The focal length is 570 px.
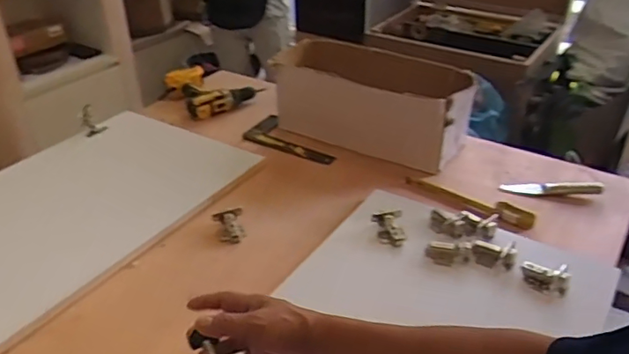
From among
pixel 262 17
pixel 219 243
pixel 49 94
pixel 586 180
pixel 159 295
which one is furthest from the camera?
pixel 262 17

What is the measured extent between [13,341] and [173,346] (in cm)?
24.0

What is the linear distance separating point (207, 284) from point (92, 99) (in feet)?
3.738

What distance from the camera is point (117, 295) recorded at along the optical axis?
0.948 m

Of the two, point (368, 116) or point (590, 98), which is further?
point (590, 98)

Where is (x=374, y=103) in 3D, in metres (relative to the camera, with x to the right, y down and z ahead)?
(0.134, -0.163, 1.251)

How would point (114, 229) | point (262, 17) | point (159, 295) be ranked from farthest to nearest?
point (262, 17), point (114, 229), point (159, 295)

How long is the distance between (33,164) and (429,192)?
87.0 centimetres

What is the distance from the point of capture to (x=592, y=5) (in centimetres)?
243.7

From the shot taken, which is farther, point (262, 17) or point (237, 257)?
point (262, 17)

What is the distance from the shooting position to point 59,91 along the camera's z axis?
1.826 meters

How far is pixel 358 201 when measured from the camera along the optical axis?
1.207 meters

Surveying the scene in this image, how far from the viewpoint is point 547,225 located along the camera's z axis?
1.112m

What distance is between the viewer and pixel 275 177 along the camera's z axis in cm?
120.4

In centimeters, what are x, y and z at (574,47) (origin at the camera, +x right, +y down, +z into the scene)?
(116.6, -58.2, 253.3)

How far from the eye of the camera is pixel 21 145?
179.3cm

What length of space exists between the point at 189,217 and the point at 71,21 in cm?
119.5

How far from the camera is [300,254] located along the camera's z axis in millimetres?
1081

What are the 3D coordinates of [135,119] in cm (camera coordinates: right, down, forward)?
(-44.1, -14.2, 139.1)

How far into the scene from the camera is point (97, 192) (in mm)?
1325

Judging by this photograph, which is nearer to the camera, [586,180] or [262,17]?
[586,180]

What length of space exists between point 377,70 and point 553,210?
48.2cm

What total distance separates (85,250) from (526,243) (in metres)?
0.949
